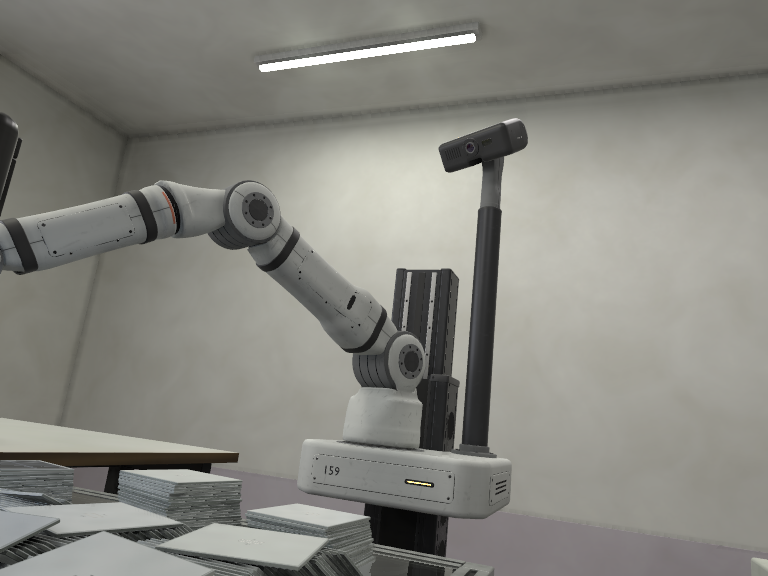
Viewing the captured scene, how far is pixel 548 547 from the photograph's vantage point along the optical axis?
247.5cm

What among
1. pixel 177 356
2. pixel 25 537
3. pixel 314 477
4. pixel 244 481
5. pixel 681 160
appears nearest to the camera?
pixel 25 537

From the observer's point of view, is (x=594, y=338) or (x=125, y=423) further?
(x=125, y=423)

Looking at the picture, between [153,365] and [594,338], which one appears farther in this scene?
[153,365]

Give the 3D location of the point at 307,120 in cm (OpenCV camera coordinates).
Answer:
(-48.7, -106.5, 357.6)

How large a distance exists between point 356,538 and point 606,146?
2.808m

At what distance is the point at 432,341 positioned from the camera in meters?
1.241

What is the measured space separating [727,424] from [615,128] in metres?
1.503

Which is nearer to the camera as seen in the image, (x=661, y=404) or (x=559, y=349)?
(x=661, y=404)

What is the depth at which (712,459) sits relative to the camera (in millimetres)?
2359

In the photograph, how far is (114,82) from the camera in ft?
11.126

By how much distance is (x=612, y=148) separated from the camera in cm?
285.3

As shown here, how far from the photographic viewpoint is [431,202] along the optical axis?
312.3cm

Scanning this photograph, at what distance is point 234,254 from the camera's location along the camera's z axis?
3.496 meters

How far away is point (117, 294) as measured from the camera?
3742 mm

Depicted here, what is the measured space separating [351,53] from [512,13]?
793mm

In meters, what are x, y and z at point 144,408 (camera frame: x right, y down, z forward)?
(-1.458, 0.734, 3.424)

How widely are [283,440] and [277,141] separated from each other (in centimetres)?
186.2

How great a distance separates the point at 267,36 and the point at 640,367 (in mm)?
2402

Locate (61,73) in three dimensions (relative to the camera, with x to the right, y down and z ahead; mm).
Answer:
(-1926, -1281, 3357)

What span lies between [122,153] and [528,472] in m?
3.467

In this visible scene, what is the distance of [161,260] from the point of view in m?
3.688

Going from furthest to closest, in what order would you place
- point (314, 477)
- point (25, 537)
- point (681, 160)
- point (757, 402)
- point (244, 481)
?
point (244, 481) → point (681, 160) → point (757, 402) → point (314, 477) → point (25, 537)
